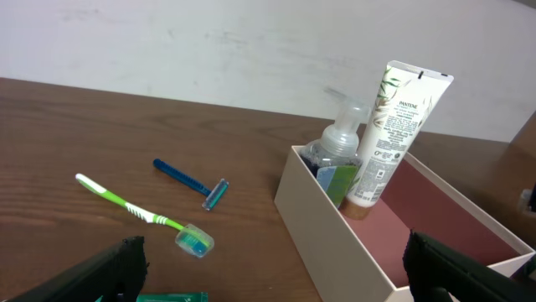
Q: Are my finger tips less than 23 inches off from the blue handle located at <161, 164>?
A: yes
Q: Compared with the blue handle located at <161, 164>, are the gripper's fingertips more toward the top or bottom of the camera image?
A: bottom
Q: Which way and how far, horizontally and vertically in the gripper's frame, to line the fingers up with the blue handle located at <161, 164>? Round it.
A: left by 15 centimeters, then down by 11 centimeters
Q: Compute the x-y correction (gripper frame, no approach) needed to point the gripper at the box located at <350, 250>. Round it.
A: right by 7 centimeters, then down by 10 centimeters
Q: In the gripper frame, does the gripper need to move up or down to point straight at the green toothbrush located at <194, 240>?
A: down
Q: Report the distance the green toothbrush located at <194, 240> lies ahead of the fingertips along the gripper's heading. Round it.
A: about 15 centimeters
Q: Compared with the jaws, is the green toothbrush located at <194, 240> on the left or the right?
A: left
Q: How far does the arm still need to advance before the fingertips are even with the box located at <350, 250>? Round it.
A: about 10 centimeters
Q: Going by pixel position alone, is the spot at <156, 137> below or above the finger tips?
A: above
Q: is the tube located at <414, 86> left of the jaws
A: no
